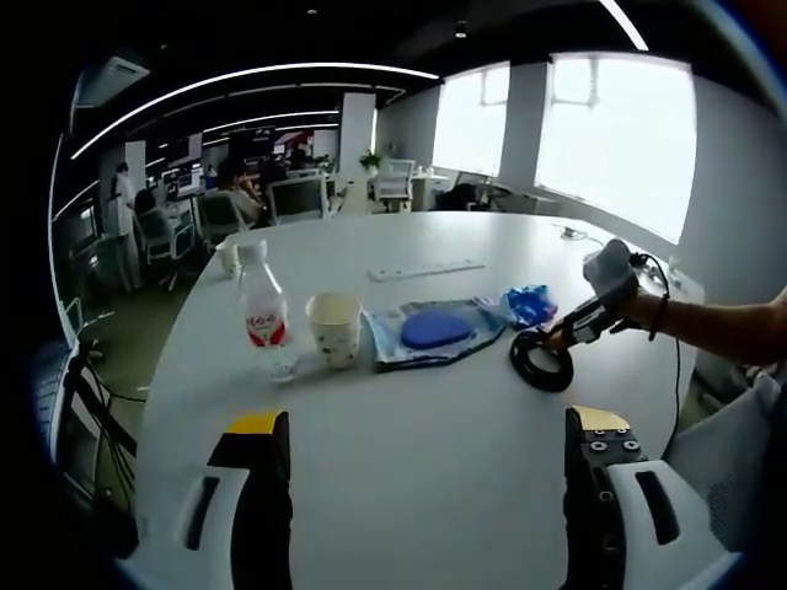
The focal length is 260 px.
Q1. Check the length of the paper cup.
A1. Roughly 9.7 cm at its longest.

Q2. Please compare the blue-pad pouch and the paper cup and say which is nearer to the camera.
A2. The paper cup is closest.

